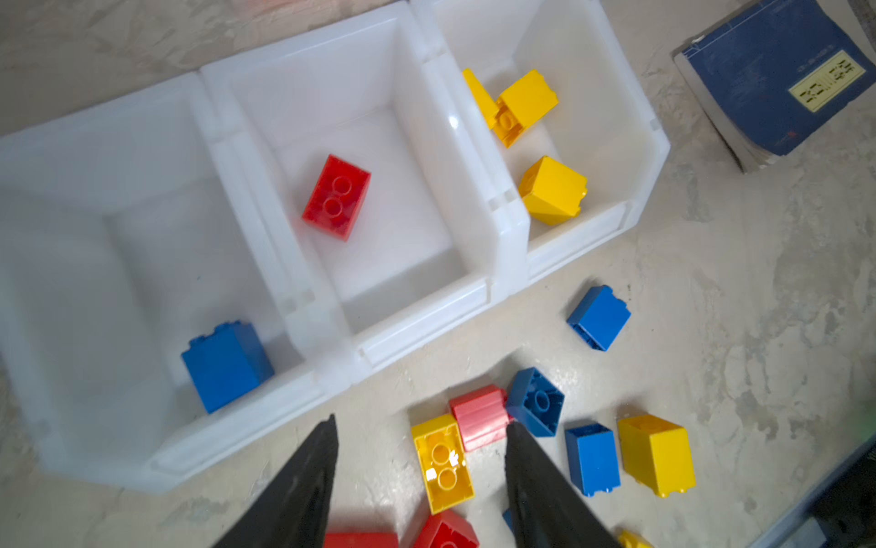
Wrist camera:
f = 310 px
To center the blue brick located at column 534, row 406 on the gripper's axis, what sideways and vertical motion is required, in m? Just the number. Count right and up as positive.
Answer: 0.082, -0.096
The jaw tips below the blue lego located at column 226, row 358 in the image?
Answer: yes
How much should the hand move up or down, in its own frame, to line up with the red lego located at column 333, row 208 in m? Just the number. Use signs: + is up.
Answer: 0.024
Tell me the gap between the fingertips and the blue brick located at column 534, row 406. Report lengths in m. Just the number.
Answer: 0.156
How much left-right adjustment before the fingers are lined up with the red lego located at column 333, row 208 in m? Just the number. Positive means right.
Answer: -0.060
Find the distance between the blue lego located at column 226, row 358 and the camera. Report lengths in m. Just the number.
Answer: 0.187
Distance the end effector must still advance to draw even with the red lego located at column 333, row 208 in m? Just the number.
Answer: 0.150
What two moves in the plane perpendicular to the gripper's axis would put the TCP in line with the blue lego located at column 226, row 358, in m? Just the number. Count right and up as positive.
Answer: -0.117, -0.044
